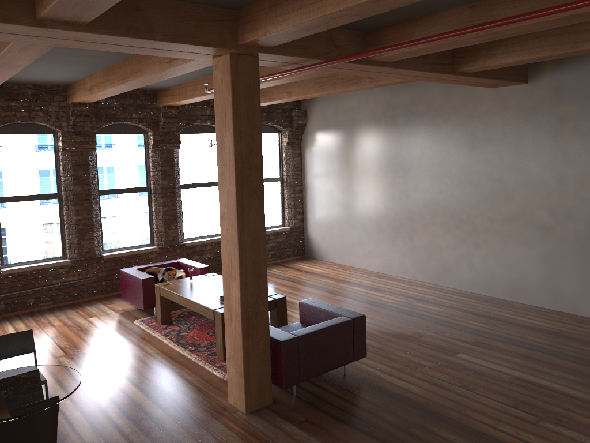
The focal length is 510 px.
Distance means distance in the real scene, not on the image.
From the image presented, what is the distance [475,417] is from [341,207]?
6051 mm

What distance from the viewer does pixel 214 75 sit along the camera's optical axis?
439 cm

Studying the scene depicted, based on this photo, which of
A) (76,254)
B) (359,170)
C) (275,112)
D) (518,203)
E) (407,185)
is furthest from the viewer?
(275,112)

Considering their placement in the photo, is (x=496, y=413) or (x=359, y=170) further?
(x=359, y=170)

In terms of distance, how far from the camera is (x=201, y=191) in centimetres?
962

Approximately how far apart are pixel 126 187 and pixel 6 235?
196 cm

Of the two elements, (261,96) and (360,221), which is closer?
(261,96)

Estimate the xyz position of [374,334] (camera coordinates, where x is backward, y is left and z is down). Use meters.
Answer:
(-6.27, -0.98, 1.67)

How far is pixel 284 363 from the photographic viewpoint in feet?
14.9

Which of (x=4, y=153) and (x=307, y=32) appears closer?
(x=307, y=32)

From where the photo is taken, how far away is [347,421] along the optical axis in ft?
14.0

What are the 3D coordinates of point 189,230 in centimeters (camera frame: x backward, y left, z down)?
(-950, 196, 61)

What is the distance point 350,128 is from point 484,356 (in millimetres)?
5265

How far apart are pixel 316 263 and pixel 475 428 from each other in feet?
20.7

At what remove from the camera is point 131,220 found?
28.9 ft

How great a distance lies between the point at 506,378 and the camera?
4.97 meters

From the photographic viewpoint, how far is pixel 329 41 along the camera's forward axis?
4672 millimetres

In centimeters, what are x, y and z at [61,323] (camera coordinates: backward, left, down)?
(-708, 324, 175)

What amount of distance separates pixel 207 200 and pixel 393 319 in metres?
4.44

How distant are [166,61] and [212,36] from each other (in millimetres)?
1317

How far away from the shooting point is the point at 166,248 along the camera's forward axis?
9043 millimetres

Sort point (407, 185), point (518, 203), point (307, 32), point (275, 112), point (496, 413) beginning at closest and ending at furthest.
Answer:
point (307, 32), point (496, 413), point (518, 203), point (407, 185), point (275, 112)

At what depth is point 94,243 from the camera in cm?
826
